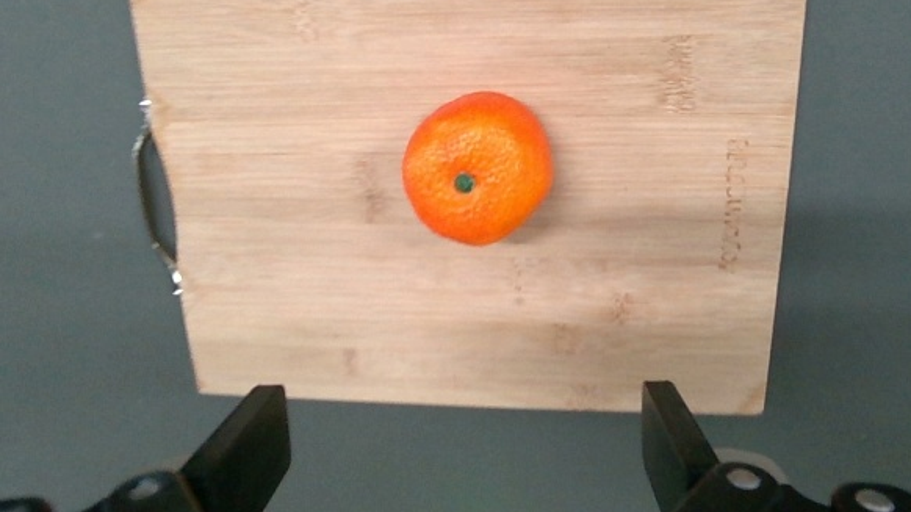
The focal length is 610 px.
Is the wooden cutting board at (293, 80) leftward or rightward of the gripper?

left

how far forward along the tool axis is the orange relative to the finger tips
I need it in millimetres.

97

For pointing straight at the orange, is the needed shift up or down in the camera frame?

up

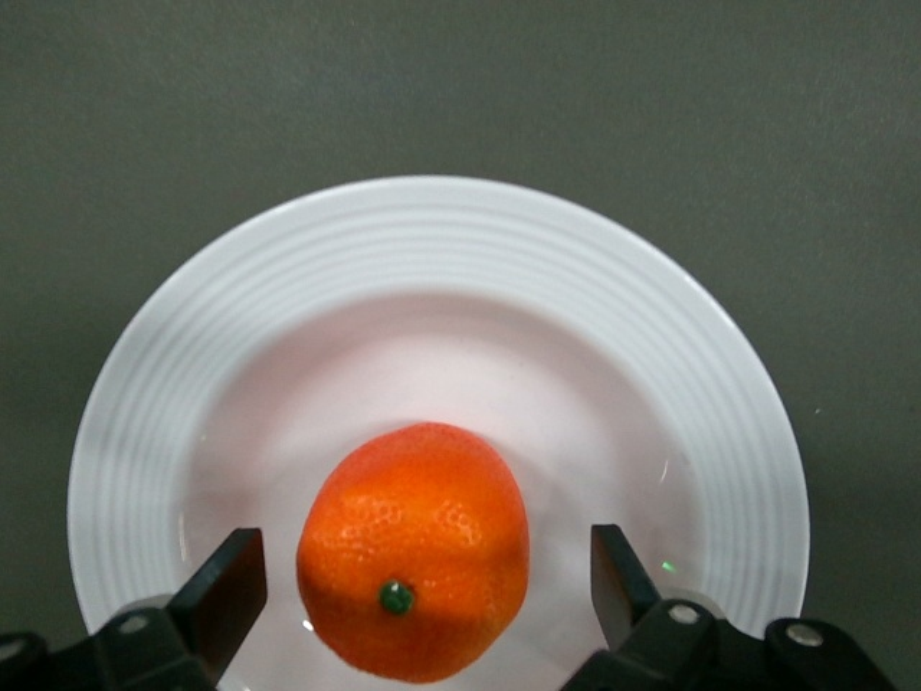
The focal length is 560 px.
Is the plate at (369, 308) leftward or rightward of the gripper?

left

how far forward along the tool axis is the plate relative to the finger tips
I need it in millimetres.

8

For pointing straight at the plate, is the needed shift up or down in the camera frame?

up

